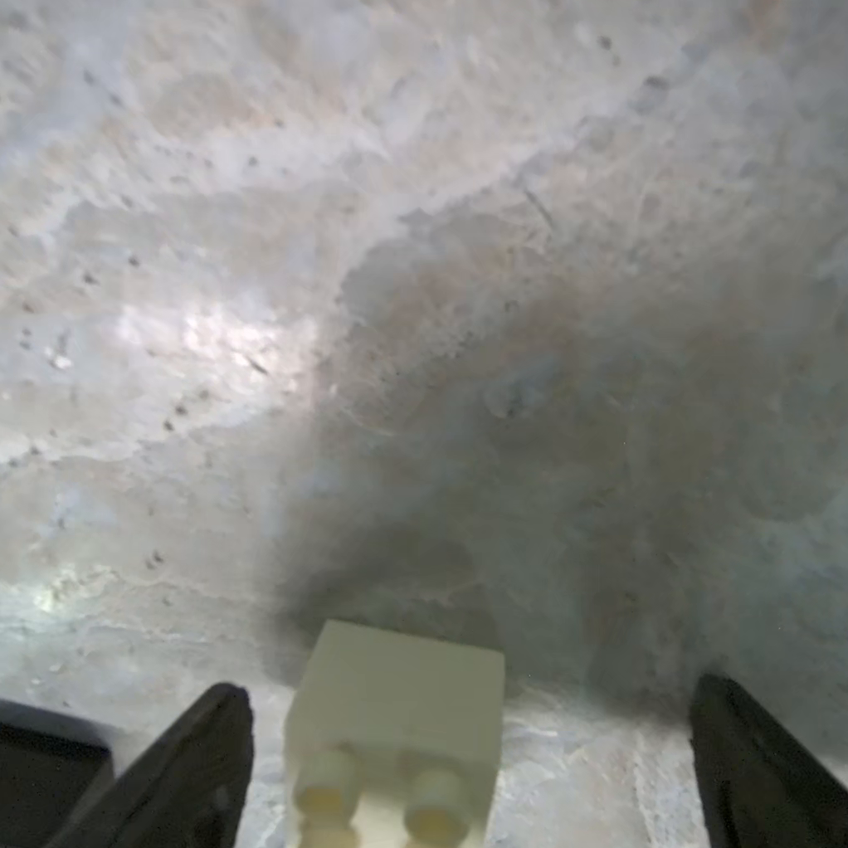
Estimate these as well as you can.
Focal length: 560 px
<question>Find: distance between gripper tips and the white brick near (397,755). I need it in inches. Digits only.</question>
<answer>0.7</answer>
